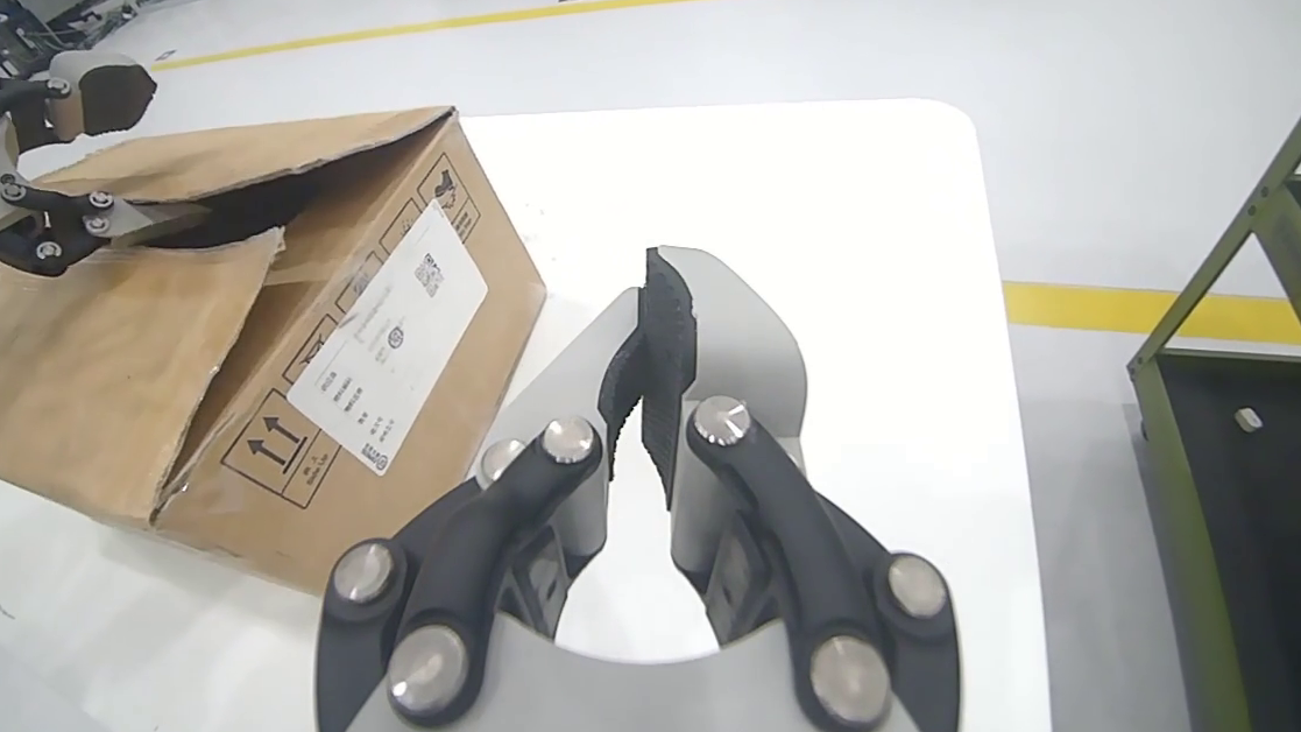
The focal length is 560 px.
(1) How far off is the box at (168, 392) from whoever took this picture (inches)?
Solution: 8.3 inches.
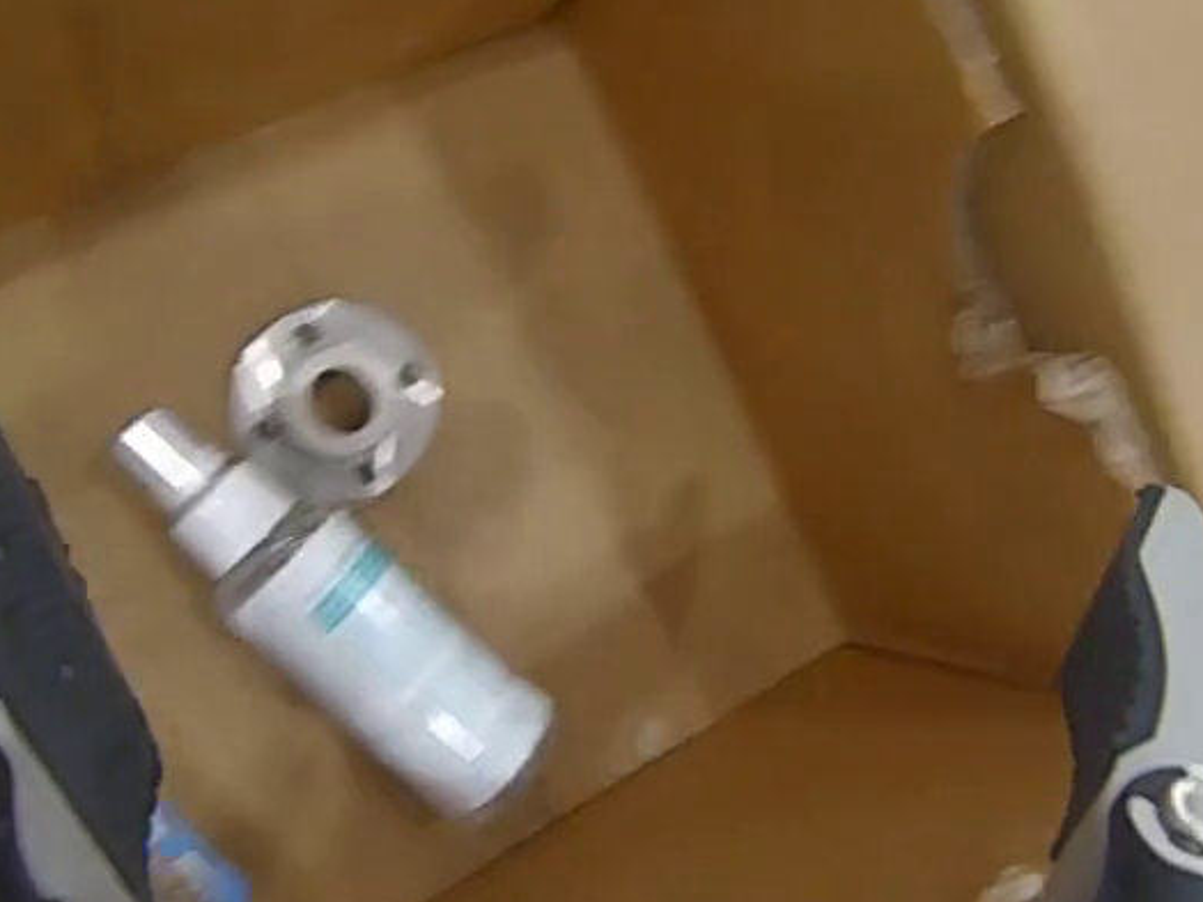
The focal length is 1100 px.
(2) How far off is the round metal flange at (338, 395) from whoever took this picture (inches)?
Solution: 11.6 inches.
